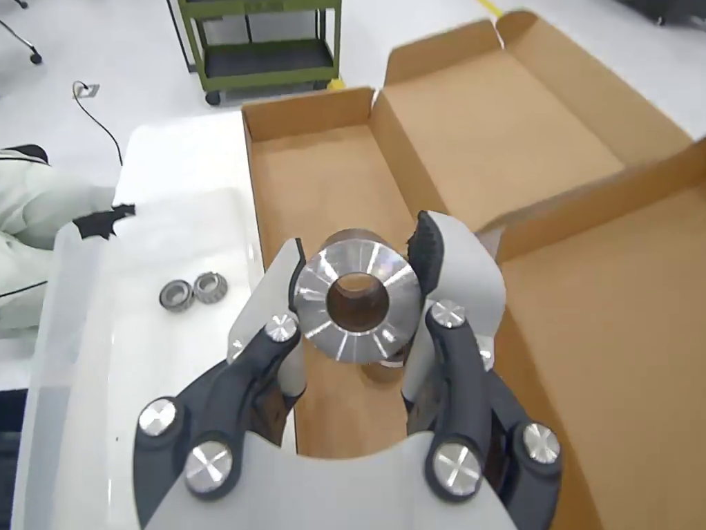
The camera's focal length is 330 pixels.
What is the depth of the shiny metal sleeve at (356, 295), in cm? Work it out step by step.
Real span ≈ 4.1 cm
Edges: (351, 363), (361, 236)
Apparent span = √((361 − 351)² + (363 − 236)²) = 127 px
Depth = focal length × real span / apparent span = 330 × 4.1 / 127 = 10.7 cm
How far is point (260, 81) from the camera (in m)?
1.531
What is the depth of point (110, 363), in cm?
35.3
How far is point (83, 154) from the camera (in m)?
1.397
